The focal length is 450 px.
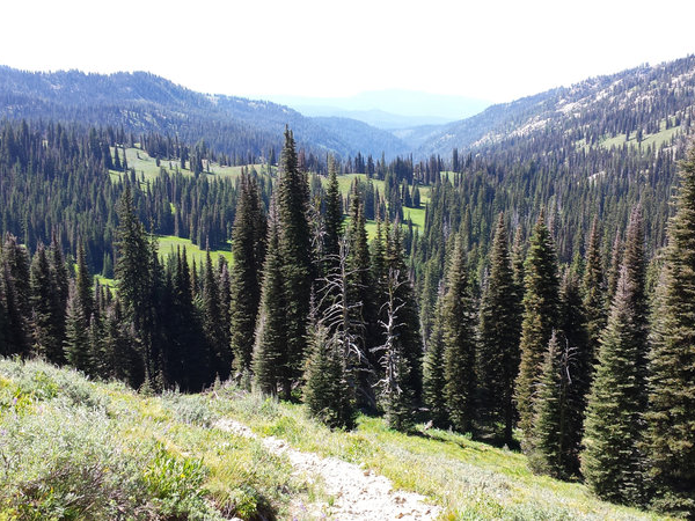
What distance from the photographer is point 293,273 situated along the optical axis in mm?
33093

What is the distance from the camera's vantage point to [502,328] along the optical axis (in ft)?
116

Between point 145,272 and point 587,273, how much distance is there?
150 ft

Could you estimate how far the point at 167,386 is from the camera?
49.0 meters

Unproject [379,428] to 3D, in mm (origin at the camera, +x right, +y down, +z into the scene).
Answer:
(1912, 10144, 26968)

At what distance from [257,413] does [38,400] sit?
9015mm

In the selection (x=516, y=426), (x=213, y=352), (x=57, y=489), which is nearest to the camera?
(x=57, y=489)

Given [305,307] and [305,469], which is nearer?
[305,469]

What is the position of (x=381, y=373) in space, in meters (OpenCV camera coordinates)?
(2.69, 8.90, 35.31)

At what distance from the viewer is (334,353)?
2217cm

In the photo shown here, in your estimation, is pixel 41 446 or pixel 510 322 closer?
pixel 41 446

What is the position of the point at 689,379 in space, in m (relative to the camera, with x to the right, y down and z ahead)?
(14.26, 4.95, 18.67)

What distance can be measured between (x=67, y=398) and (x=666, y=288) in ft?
72.6

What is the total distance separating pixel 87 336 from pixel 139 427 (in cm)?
3756

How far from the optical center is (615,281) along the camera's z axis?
48.4 metres

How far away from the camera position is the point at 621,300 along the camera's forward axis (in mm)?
24830

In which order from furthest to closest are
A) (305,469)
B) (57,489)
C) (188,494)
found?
1. (305,469)
2. (188,494)
3. (57,489)

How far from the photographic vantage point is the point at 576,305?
32.7 metres

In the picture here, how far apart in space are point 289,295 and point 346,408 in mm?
14234

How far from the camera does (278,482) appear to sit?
839cm

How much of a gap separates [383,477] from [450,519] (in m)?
2.54

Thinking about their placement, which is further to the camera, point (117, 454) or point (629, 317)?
point (629, 317)

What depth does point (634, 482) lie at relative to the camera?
72.1 ft
